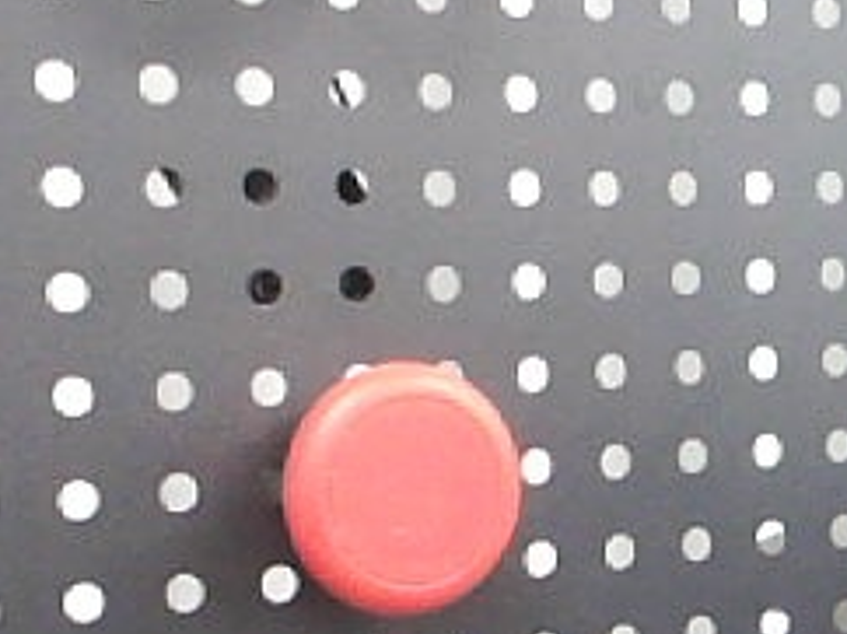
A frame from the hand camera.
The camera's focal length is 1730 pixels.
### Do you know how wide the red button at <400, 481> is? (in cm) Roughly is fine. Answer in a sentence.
The real width of the red button at <400, 481> is roughly 4 centimeters.

